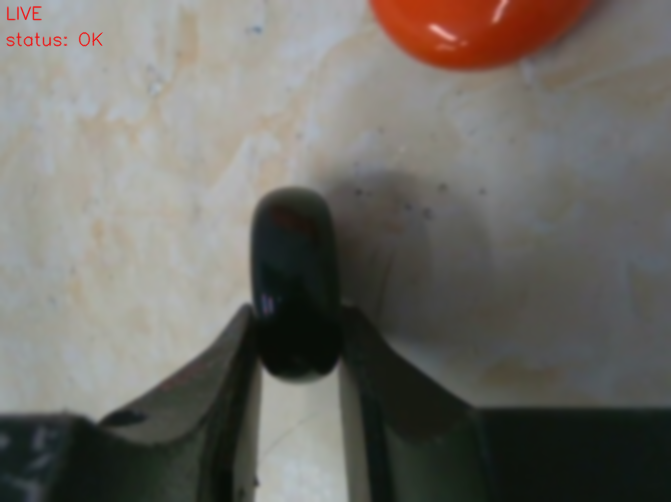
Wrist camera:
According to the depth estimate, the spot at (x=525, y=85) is 0.11 m from the camera.
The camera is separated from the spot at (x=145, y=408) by 0.08 m.
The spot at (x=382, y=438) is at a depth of 0.07 m.
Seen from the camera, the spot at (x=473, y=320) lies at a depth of 0.13 m.
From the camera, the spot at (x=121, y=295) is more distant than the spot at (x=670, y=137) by 0.15 m.
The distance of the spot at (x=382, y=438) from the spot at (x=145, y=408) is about 0.03 m.
